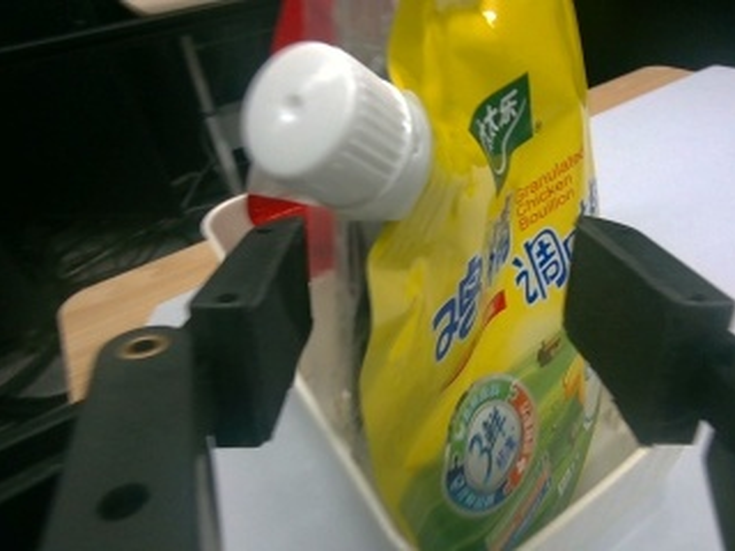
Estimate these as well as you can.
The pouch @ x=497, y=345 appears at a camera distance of 14.4 centimeters.
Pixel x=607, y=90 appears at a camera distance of 62.7 centimeters.
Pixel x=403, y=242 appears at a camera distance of 11.9 centimeters.
